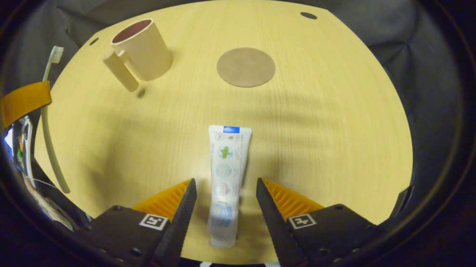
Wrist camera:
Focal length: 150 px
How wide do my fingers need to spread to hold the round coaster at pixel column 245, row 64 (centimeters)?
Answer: Around 9.1 cm
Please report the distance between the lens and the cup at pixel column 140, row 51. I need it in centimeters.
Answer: Around 17.5 cm
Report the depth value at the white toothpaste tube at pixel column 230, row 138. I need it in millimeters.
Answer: Around 162 mm
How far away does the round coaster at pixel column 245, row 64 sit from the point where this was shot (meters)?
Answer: Around 0.226 m
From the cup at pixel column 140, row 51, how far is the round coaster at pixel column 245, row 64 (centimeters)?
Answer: Around 15.9 cm
